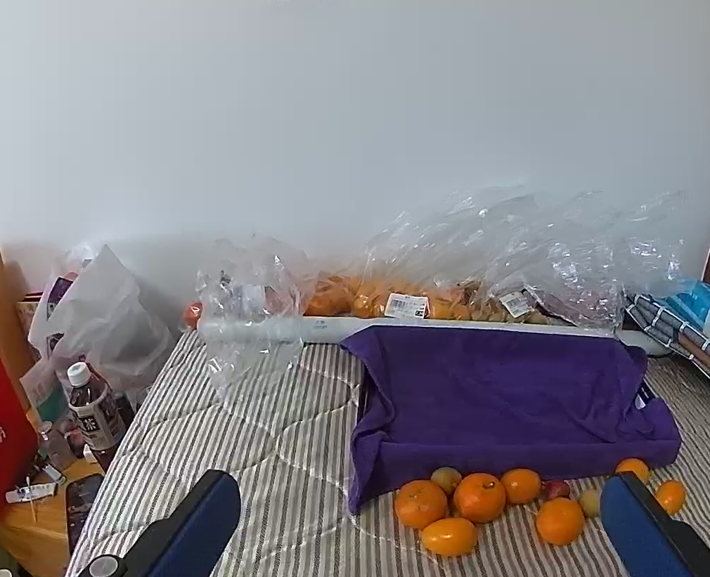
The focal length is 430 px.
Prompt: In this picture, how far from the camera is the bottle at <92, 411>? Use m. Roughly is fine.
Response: Roughly 0.45 m from the viewpoint.

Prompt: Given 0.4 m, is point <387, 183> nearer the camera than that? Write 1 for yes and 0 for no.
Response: 0

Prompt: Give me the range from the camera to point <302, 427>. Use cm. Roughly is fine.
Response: It's about 42 cm away.

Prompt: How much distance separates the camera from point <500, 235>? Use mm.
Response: It's roughly 617 mm from the lens.

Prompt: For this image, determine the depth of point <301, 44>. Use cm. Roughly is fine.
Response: The depth is 56 cm.

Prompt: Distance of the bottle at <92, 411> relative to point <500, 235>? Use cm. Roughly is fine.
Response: Looks like 61 cm.

